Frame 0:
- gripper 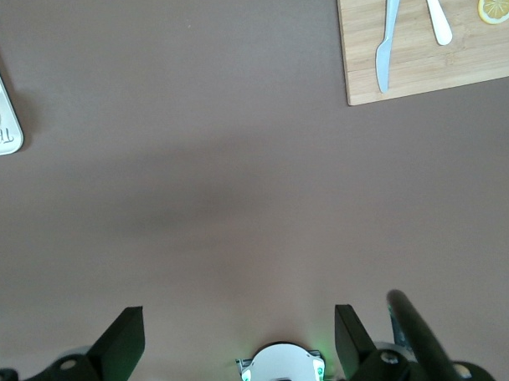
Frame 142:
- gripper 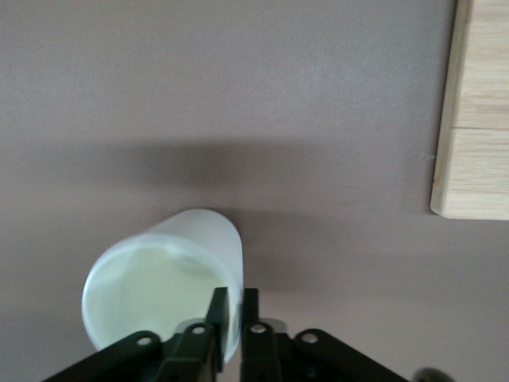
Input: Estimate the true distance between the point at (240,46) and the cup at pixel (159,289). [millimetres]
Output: 157 mm
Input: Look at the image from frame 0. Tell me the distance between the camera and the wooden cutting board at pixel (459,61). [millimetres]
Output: 523 mm
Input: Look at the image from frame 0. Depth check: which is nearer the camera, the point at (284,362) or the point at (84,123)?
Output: the point at (84,123)
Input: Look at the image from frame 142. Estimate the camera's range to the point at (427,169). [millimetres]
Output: 194 mm
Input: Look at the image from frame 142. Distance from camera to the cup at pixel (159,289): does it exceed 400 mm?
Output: no
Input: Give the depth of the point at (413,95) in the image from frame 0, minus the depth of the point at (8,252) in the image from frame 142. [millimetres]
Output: 324 mm
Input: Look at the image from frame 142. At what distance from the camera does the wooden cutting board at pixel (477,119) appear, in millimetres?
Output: 177 mm
